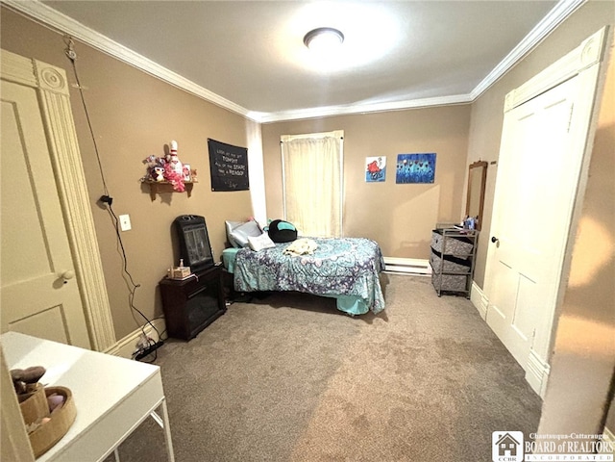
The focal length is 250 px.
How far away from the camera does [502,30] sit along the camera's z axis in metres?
1.89

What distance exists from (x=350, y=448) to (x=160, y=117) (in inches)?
118

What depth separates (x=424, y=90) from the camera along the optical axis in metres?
3.15

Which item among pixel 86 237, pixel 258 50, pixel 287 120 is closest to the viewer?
pixel 86 237

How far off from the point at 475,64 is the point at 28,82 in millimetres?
3540

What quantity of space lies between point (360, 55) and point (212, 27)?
4.12ft

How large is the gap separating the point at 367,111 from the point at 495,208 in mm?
2241

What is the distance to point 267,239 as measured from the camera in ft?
11.0

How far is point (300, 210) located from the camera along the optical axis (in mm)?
4266

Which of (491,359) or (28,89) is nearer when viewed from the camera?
(28,89)

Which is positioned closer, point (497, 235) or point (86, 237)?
point (86, 237)

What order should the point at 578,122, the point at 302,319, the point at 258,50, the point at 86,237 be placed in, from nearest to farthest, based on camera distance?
the point at 578,122 → the point at 86,237 → the point at 258,50 → the point at 302,319

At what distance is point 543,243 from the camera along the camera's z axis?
1.72 metres

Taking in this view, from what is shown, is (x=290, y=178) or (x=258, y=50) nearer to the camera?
(x=258, y=50)

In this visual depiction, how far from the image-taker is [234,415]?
1.54 meters

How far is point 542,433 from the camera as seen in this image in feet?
1.79

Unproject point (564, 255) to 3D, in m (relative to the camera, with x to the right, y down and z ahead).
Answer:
(1.57, 0.15, 1.51)

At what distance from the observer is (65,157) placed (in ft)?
5.40

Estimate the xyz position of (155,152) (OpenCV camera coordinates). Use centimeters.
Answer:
(-143, -74, 233)

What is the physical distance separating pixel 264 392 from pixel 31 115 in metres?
2.26

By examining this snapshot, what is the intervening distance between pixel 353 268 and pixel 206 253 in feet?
5.32

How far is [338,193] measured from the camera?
4043 mm

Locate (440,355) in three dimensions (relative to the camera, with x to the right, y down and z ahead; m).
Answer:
(1.09, 1.02, 2.02)
